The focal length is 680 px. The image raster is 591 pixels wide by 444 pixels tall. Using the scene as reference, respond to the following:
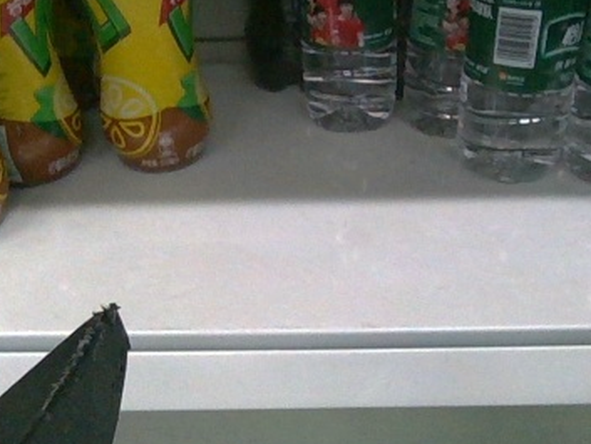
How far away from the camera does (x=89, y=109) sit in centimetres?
48.0

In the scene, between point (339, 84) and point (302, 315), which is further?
point (339, 84)

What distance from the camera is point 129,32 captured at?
0.363m

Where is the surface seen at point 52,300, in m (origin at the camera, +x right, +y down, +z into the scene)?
(-0.113, 0.036, 0.325)

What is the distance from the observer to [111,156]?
1.438 feet

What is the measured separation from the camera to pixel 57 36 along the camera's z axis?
0.422 metres

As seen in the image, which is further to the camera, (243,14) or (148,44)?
(243,14)

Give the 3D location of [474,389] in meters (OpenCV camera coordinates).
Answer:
(0.079, 0.074, 0.299)

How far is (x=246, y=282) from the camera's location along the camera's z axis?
333mm

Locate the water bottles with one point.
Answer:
[526, 19]

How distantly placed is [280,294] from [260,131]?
17.3 cm

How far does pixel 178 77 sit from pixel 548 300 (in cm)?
23.5

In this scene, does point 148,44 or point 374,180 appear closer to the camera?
point 148,44

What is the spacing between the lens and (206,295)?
1.067ft

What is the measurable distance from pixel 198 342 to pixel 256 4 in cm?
27.7

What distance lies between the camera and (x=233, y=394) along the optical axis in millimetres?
299

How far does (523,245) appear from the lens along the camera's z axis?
0.348 m

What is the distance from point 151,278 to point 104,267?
27 millimetres
